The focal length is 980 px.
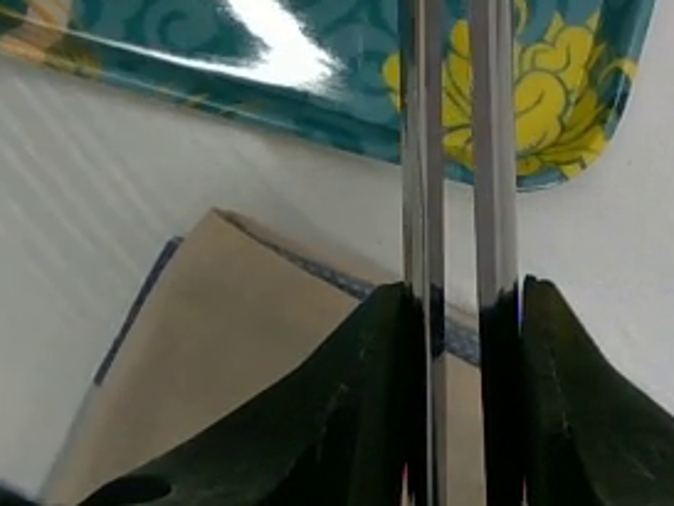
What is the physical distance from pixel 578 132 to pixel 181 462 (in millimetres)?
142

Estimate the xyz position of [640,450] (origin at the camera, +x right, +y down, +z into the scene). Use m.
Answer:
(0.025, 0.016, 0.080)

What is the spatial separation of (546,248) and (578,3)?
0.055m

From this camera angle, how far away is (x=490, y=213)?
137 millimetres

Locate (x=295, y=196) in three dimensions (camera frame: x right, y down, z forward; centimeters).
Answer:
(-0.8, -1.2, 21.4)

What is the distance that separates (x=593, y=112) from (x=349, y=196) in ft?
0.183

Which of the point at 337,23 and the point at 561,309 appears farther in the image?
the point at 337,23

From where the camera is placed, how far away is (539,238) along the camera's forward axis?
21.5 cm

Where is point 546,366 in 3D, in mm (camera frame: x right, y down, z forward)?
(22, 12, 102)

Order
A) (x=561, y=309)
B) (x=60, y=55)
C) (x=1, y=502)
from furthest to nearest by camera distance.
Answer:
(x=60, y=55)
(x=561, y=309)
(x=1, y=502)

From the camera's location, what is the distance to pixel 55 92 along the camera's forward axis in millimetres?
211

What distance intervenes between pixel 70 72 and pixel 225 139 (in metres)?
0.034

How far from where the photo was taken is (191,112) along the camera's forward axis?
21.2cm

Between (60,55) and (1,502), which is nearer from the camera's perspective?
(1,502)

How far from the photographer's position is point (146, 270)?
21.4 cm

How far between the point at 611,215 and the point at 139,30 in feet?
0.357

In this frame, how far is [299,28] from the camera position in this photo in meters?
0.207

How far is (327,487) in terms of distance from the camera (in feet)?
0.251

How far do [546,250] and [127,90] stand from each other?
3.79 inches

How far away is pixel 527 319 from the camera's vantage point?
119 mm

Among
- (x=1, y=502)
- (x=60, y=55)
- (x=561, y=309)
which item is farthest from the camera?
(x=60, y=55)

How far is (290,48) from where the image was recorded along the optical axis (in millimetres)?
208
